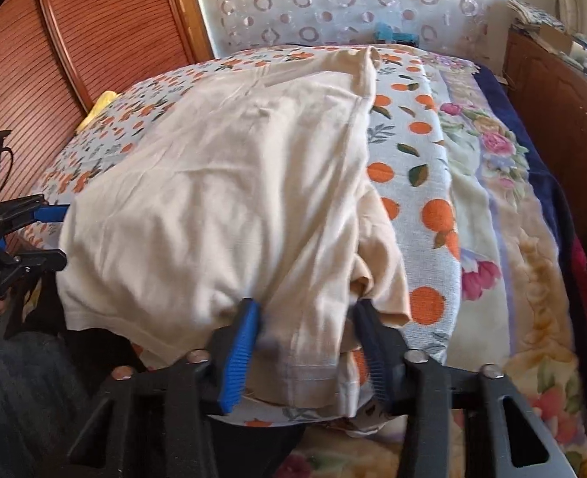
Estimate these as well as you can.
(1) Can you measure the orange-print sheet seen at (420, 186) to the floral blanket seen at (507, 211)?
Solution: They're about 418 millimeters apart.
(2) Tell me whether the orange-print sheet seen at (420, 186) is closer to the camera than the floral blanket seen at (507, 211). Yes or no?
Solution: yes
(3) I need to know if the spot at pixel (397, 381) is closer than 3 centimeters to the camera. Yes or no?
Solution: no
